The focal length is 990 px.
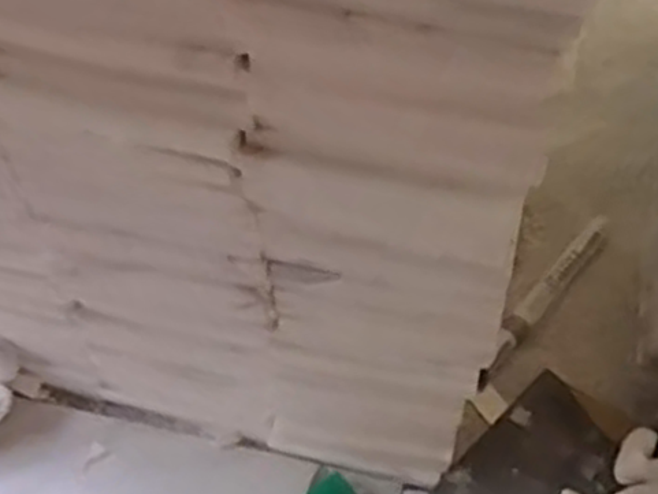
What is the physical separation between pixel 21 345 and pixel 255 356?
5.67 inches

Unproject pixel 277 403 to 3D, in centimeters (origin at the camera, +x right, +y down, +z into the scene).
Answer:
(-2.7, 8.5, 55.2)

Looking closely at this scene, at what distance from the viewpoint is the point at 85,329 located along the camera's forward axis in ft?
1.747

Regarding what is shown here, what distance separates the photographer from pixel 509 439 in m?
0.575

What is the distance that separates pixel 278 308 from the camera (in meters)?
0.457

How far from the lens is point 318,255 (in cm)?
41.3

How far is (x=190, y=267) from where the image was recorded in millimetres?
442

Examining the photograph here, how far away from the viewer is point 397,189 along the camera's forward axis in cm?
36.2

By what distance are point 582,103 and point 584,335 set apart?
0.674 feet

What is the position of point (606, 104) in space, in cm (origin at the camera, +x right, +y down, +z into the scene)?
(21.3, -10.9, 73.2)

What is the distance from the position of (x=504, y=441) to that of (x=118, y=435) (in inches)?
8.80

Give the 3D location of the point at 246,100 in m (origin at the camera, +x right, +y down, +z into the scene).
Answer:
(-0.027, -0.049, 0.333)

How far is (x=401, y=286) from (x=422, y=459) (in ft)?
0.522

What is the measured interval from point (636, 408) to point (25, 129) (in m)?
0.396

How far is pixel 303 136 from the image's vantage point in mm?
344

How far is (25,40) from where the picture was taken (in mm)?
341

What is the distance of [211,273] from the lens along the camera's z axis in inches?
17.31
